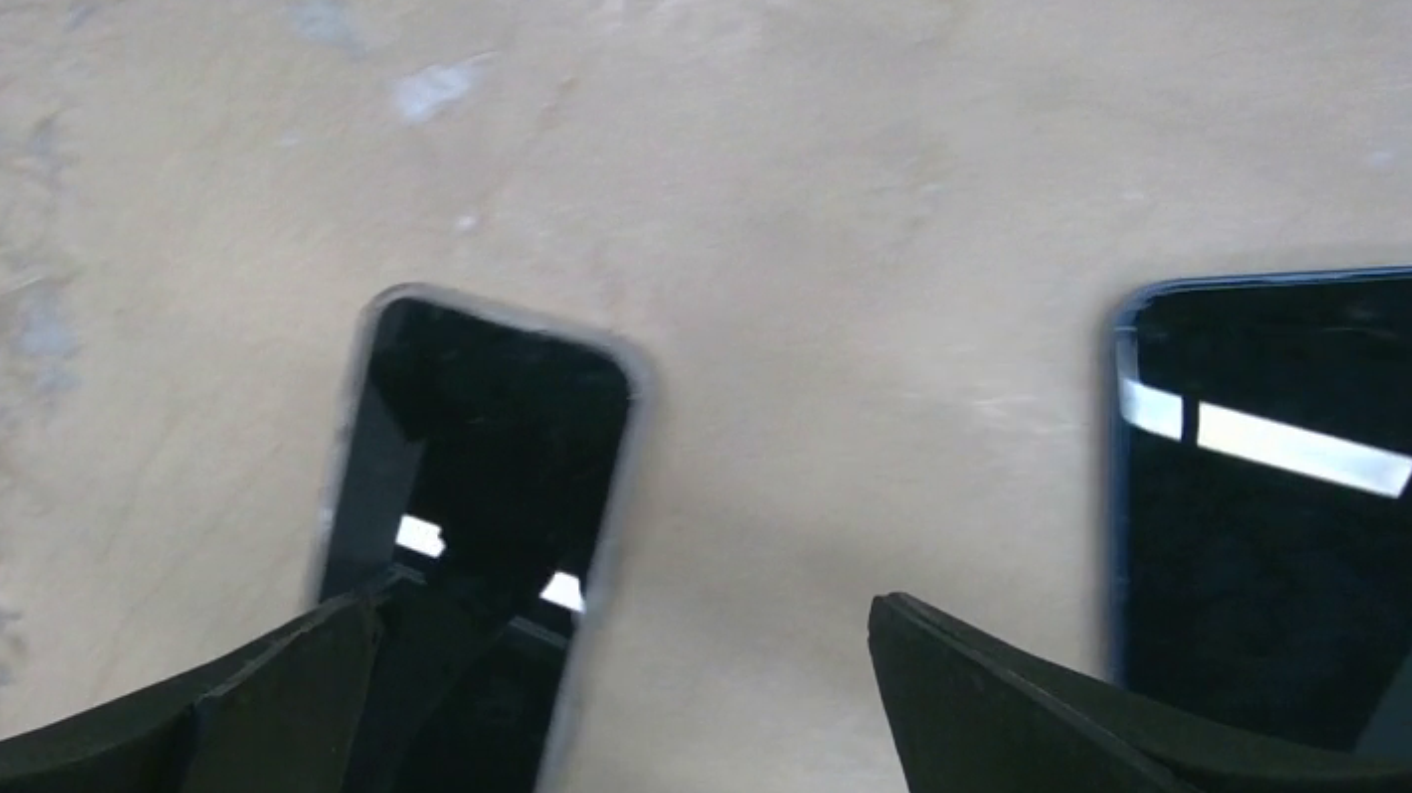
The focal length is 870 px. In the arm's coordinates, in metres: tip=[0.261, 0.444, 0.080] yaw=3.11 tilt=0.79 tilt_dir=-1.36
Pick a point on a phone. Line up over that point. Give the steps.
Phone: pixel (474, 495)
Going straight down, the gripper lands at: (687, 512)
Gap right in the picture ≈ -0.051 m
Gap up in the picture ≈ 0.003 m
Picture right, in the arm's axes = (cos(yaw), sin(yaw)) = (cos(3.11), sin(3.11)) = (-1.000, 0.032)
Picture up, in the arm's axes = (-sin(yaw), cos(yaw)) = (-0.032, -1.000)
Move = gap right × picture right + gap up × picture up = -0.051 × (-1.000, 0.032) + 0.003 × (-0.032, -1.000) = (0.051, -0.005) m
Target = tip + move = (0.261, 0.444) + (0.051, -0.005) = (0.312, 0.439) m
Length of the move = √(0.051² + (-0.005)²) = 0.051 m
Already lined up (within 0.02 m)? 0.051 ≥ 0.02, so no
